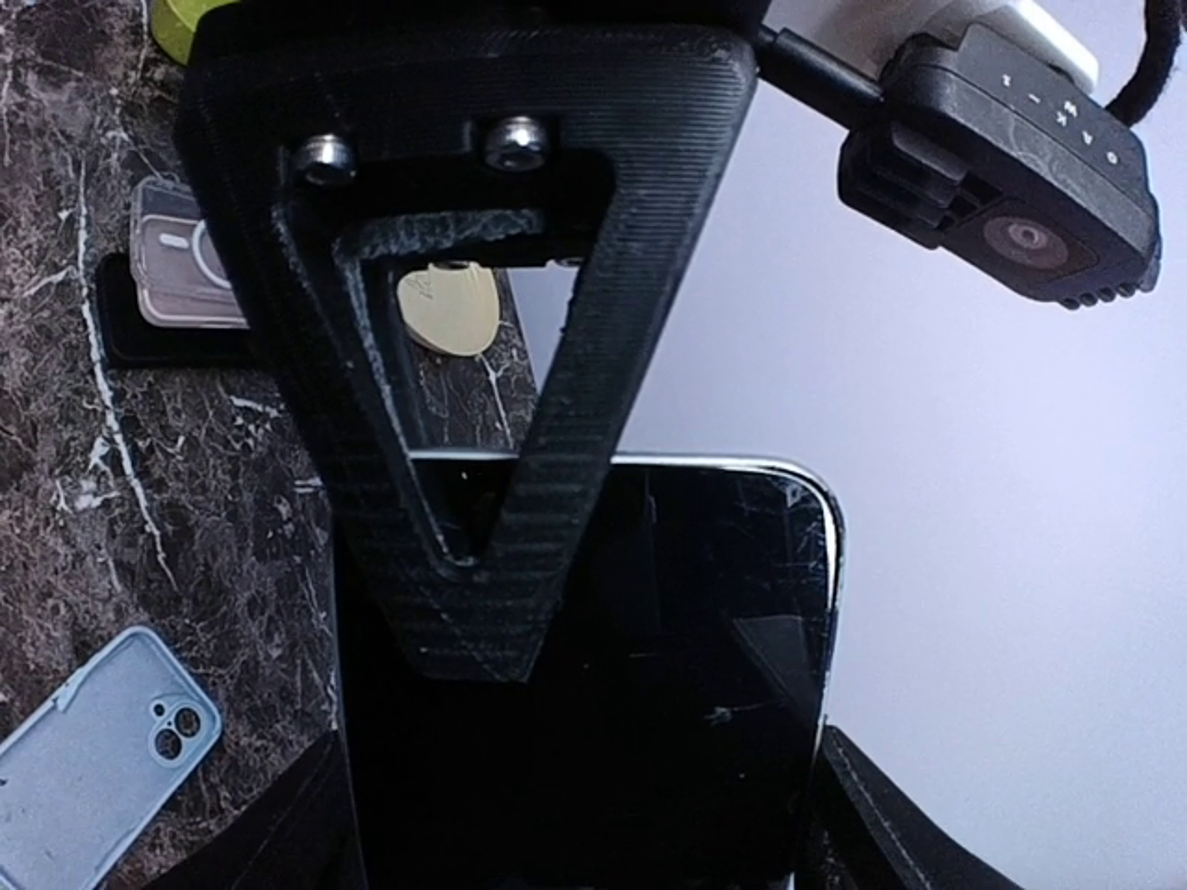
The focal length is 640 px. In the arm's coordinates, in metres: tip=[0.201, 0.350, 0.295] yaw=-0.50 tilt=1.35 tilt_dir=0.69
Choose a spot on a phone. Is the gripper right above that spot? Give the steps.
Phone: pixel (104, 751)
Where the gripper would land: (578, 769)
Gap right in the picture ≈ 0.014 m, after correcting for the viewing angle (in raw pixels, the point is left of the landing spot)
Gap up in the picture ≈ 0.009 m
Picture right, in the arm's axes = (cos(yaw), sin(yaw)) = (cos(-0.50), sin(-0.50)) = (0.878, -0.479)
Picture up, in the arm's axes = (-sin(yaw), cos(yaw)) = (0.479, 0.878)
Move = gap right · picture right + gap up · picture up = 0.014 · (0.878, -0.479) + 0.009 · (0.479, 0.878) = (0.017, 0.001) m
New position = tip + move = (0.201, 0.350) + (0.017, 0.001) = (0.218, 0.351) m
Distance to move = √(0.017² + 0.001²) = 0.017 m
Lined up (within 0.02 m)? 0.017 < 0.02, so yes
